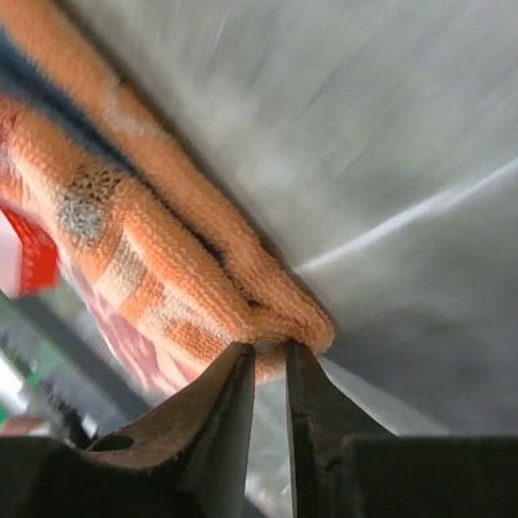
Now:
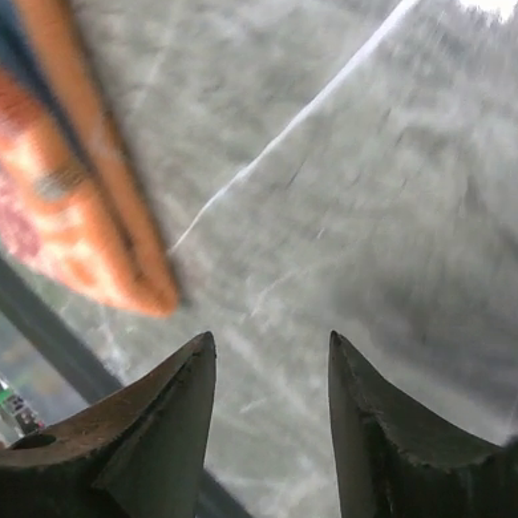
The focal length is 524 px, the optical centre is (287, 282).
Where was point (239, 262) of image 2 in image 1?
hidden
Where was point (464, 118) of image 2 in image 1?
[454, 319]
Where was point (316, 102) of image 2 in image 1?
[312, 265]
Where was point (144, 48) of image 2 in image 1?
hidden
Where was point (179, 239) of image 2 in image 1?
hidden
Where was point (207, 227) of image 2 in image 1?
hidden
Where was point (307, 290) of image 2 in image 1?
hidden
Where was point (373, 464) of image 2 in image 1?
on the gripper
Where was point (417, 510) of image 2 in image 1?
on the gripper
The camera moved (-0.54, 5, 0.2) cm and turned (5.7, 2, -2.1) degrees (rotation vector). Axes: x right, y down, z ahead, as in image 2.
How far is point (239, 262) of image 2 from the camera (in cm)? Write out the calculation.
Same point in image 1: hidden, so can't triangulate
Estimated depth: about 18.1 cm
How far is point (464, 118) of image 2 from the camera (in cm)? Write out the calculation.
Same point in image 1: (454, 319)
Lens distortion: small
Without the rotation = (454, 319) rotated by (-5.7, -2, 2.1) degrees = (434, 377)
Parallax in y = 377 - 118 = 259 px
Pixels from centre = 377 - 282 = 95 px
Depth = (focal length * move down - pixels from centre * move ahead) / parallax = (524 * 5 - 95 * 0.2) / 259 = (2620 - 19) / 259 = 2601 / 259 = 10.0 cm
